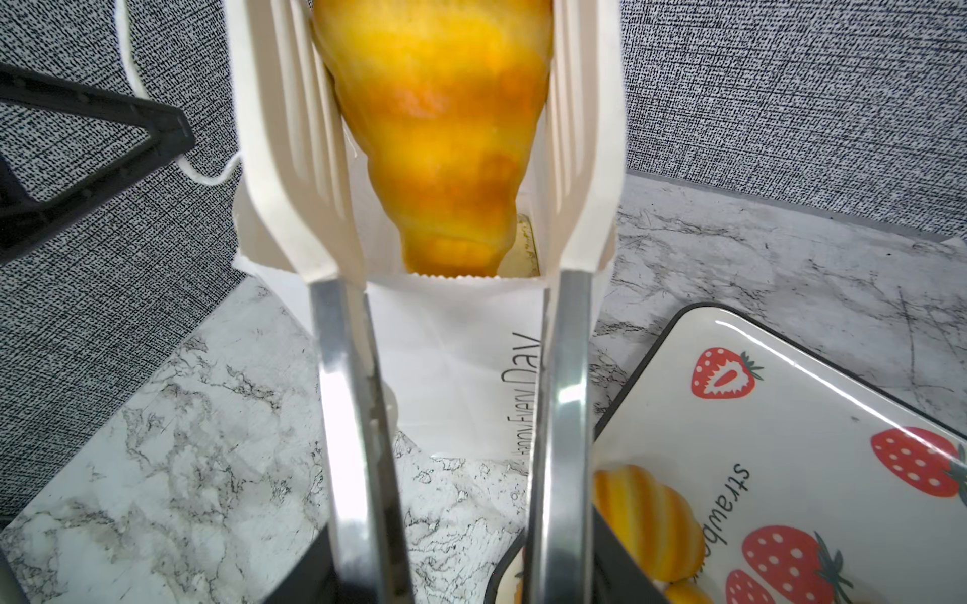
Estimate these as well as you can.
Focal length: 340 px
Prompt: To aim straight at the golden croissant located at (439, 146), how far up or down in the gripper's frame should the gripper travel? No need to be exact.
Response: up by 3 in

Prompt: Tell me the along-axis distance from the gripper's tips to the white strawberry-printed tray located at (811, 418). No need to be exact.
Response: 6 in

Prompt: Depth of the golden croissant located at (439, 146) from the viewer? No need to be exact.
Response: 3 in

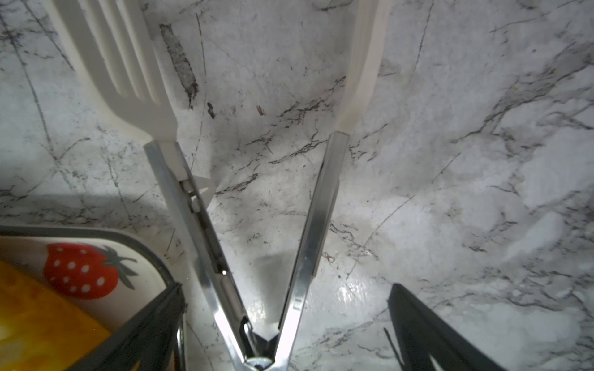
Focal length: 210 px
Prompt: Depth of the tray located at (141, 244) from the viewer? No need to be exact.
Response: 5 in

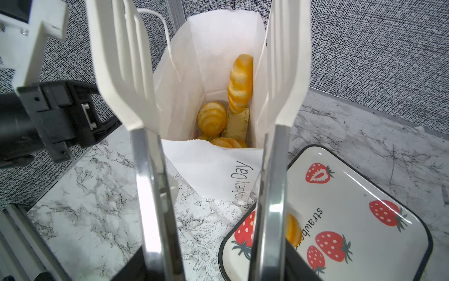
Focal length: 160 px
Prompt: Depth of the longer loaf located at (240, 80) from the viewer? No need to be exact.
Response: 11 in

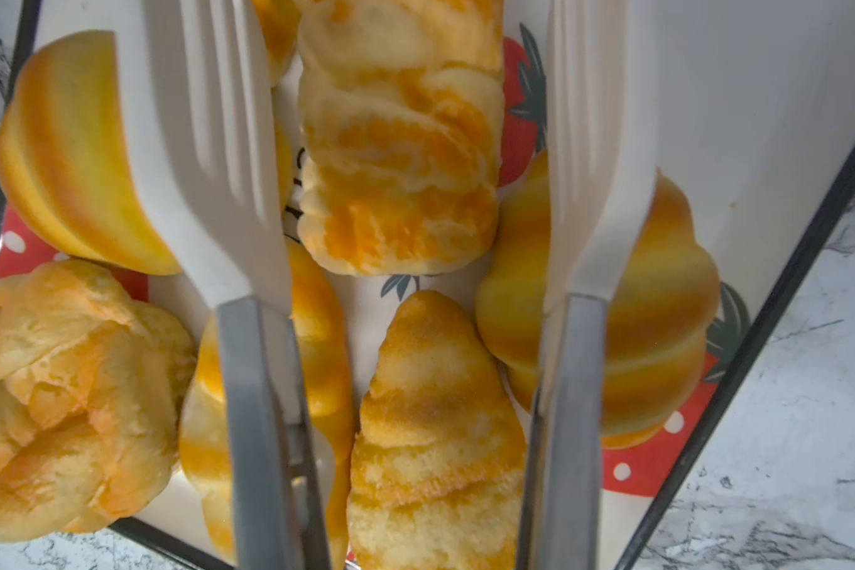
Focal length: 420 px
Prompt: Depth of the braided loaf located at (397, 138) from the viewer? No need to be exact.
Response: 4 in

